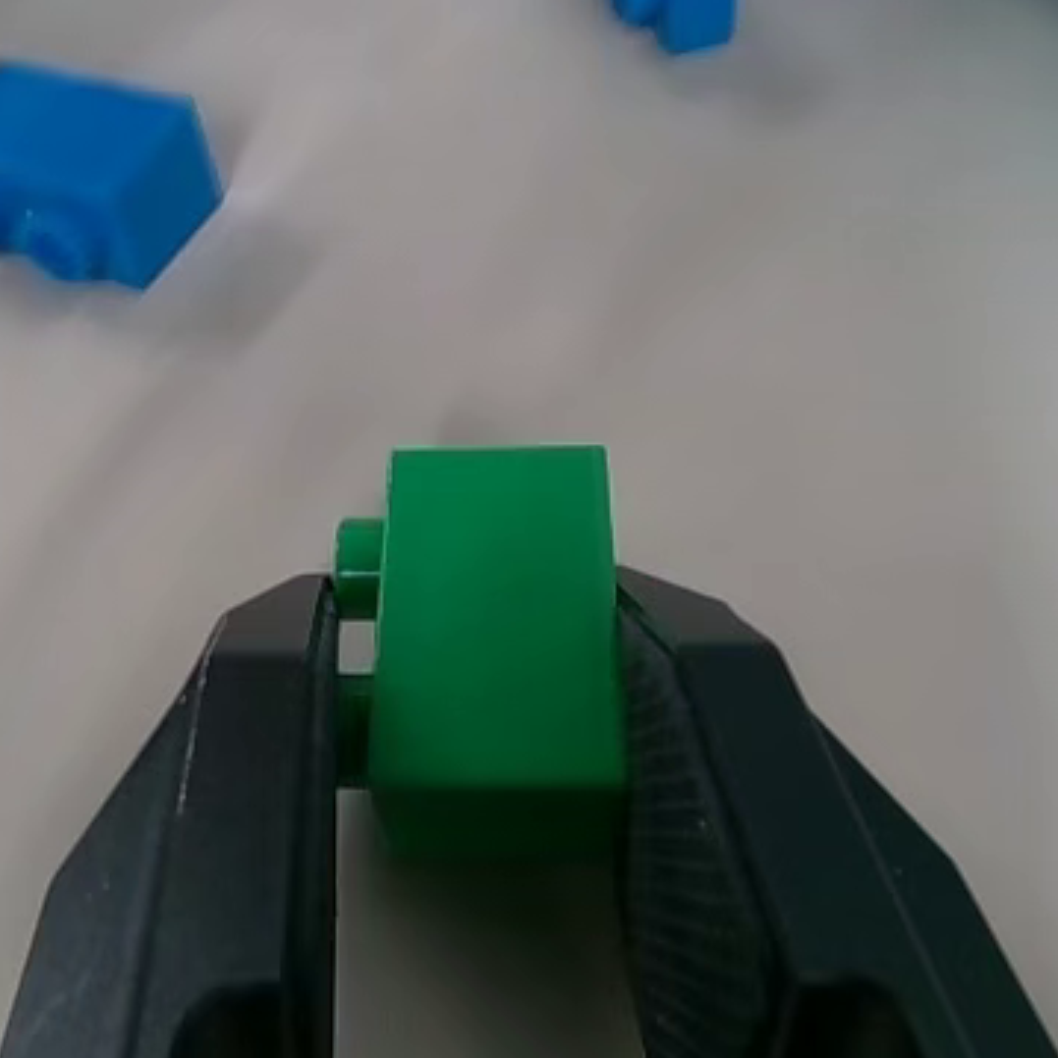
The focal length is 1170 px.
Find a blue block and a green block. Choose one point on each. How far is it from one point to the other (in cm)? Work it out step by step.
Blue block: pixel (78, 175), depth: about 13.5 cm
Green block: pixel (496, 714), depth: about 8.3 cm
Difference across the image: about 7.0 cm
Depth difference = 13.5 - 8.3 = 5.2 cm
Total distance = sqrt(difference across the image^2 + depth difference^2) = sqrt(7.0^2 + 5.2^2) = 8.7 cm
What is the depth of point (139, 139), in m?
0.14
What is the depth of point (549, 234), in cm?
13.9
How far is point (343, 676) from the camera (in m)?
0.09
